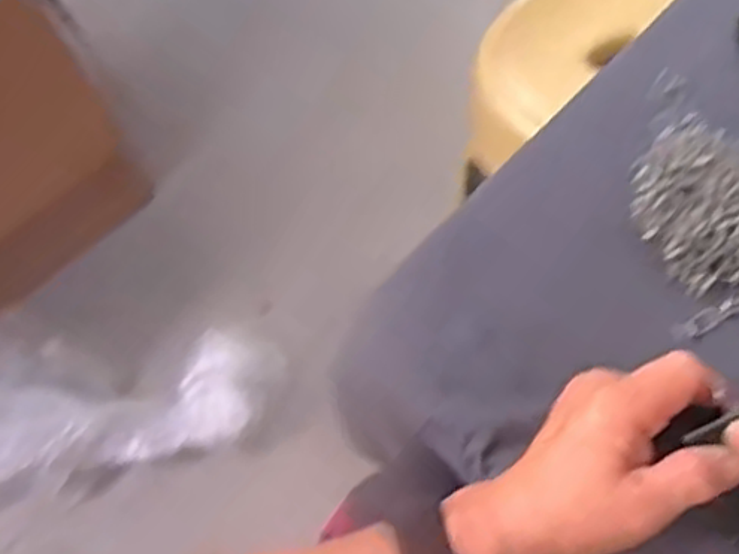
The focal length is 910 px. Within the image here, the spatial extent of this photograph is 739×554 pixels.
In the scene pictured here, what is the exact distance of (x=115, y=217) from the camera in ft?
3.720

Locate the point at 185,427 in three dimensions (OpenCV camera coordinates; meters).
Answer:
(-0.187, 0.155, 0.972)

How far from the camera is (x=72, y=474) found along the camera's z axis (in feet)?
3.227

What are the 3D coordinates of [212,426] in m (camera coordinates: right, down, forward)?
(-0.160, 0.155, 0.976)

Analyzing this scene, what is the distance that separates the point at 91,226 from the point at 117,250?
15.1 cm

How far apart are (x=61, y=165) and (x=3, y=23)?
155 millimetres

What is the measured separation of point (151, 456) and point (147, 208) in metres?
0.388

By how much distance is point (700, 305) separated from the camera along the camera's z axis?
48.2cm

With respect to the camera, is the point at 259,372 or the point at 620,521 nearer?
the point at 620,521

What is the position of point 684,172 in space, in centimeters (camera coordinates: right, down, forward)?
(17.7, -5.9, 49.2)

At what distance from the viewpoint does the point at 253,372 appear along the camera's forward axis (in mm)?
998

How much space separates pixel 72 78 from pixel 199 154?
30.7 cm

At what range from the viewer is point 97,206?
1.062 metres

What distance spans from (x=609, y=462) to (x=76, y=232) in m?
0.825

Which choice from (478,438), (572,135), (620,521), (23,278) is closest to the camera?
(620,521)

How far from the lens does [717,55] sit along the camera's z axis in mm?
567

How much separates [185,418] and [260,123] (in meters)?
0.455

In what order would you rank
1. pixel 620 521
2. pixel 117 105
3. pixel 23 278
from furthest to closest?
pixel 117 105, pixel 23 278, pixel 620 521

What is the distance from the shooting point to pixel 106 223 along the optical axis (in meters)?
1.131

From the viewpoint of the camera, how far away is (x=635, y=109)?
1.816ft

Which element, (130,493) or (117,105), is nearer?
(130,493)

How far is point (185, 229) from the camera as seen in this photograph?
1.258 m

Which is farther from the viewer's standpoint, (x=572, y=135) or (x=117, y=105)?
(x=117, y=105)
